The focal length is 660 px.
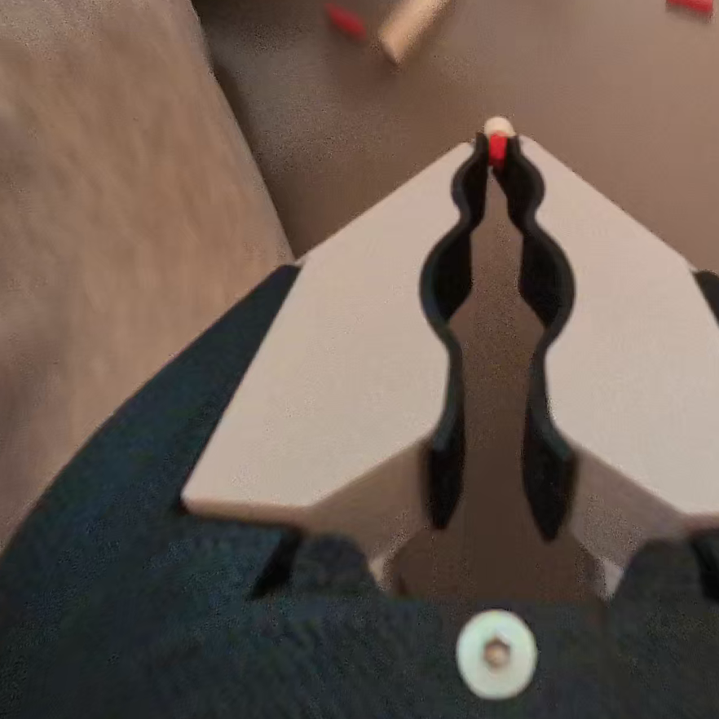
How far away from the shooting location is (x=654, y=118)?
0.189 m

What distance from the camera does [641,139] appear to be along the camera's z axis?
0.192m

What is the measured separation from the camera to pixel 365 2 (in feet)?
0.739

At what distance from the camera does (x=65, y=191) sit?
0.201 meters

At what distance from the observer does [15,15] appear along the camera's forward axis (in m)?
0.192

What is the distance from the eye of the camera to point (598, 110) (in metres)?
0.197

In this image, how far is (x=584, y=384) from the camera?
0.076 metres

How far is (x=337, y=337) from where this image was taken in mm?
87

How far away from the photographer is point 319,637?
59 mm

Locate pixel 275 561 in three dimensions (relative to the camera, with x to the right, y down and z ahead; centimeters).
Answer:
(-0.6, 1.7, 6.9)
